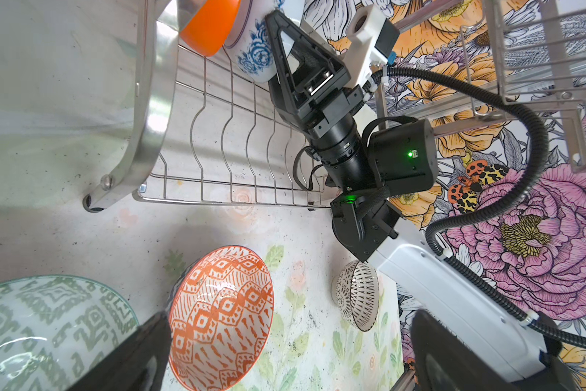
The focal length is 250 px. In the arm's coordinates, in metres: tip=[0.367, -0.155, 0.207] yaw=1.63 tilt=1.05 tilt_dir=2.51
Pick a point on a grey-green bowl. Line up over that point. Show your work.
Grey-green bowl: at (27, 336)
Going straight down, the gripper lands at: (124, 290)
Gap right in the image ≈ -0.056 m
Gap up in the image ≈ -0.023 m
Image right, in the arm's axes = (cos(yaw), sin(yaw)) = (cos(1.63), sin(1.63)) = (-0.059, 0.998)
Image up, in the arm's axes = (-sin(yaw), cos(yaw)) = (-0.998, -0.059)
Move = gap right · image right + gap up · image up = -0.056 · (-0.059, 0.998) + (-0.023) · (-0.998, -0.059) = (0.026, -0.055) m
Goal = tip + move = (0.367, -0.155) + (0.026, -0.055) = (0.393, -0.210) m
Distance to move = √(0.026² + (-0.055)²) = 0.061 m
Already lined up (within 0.02 m)? 0.061 ≥ 0.02, so no
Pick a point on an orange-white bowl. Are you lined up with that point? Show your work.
Orange-white bowl: at (222, 317)
Going straight down, the gripper lands at: (124, 290)
Gap right in the image ≈ 0.097 m
Gap up in the image ≈ -0.034 m
Image right, in the arm's axes = (cos(yaw), sin(yaw)) = (cos(1.63), sin(1.63)) = (-0.059, 0.998)
Image up, in the arm's axes = (-sin(yaw), cos(yaw)) = (-0.998, -0.059)
Move = gap right · image right + gap up · image up = 0.097 · (-0.059, 0.998) + (-0.034) · (-0.998, -0.059) = (0.028, 0.099) m
Goal = tip + move = (0.367, -0.155) + (0.028, 0.099) = (0.395, -0.056) m
Distance to move = √(0.028² + 0.099²) = 0.103 m
Lined up (within 0.02 m)? 0.103 ≥ 0.02, so no
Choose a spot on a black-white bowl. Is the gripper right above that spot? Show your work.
Black-white bowl: at (360, 294)
Going straight down, the gripper lands at: (124, 290)
Gap right in the image ≈ 0.399 m
Gap up in the image ≈ -0.039 m
Image right, in the arm's axes = (cos(yaw), sin(yaw)) = (cos(1.63), sin(1.63)) = (-0.059, 0.998)
Image up, in the arm's axes = (-sin(yaw), cos(yaw)) = (-0.998, -0.059)
Move = gap right · image right + gap up · image up = 0.399 · (-0.059, 0.998) + (-0.039) · (-0.998, -0.059) = (0.015, 0.401) m
Goal = tip + move = (0.367, -0.155) + (0.015, 0.401) = (0.382, 0.246) m
Distance to move = √(0.015² + 0.401²) = 0.401 m
Lined up (within 0.02 m)? 0.401 ≥ 0.02, so no
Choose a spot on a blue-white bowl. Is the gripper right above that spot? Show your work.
Blue-white bowl: at (257, 44)
Going straight down, the gripper lands at: (124, 290)
Gap right in the image ≈ 0.045 m
Gap up in the image ≈ 0.208 m
Image right, in the arm's axes = (cos(yaw), sin(yaw)) = (cos(1.63), sin(1.63)) = (-0.059, 0.998)
Image up, in the arm's axes = (-sin(yaw), cos(yaw)) = (-0.998, -0.059)
Move = gap right · image right + gap up · image up = 0.045 · (-0.059, 0.998) + 0.208 · (-0.998, -0.059) = (-0.210, 0.033) m
Goal = tip + move = (0.367, -0.155) + (-0.210, 0.033) = (0.157, -0.122) m
Distance to move = √((-0.210)² + 0.033²) = 0.213 m
Lined up (within 0.02 m)? 0.213 ≥ 0.02, so no
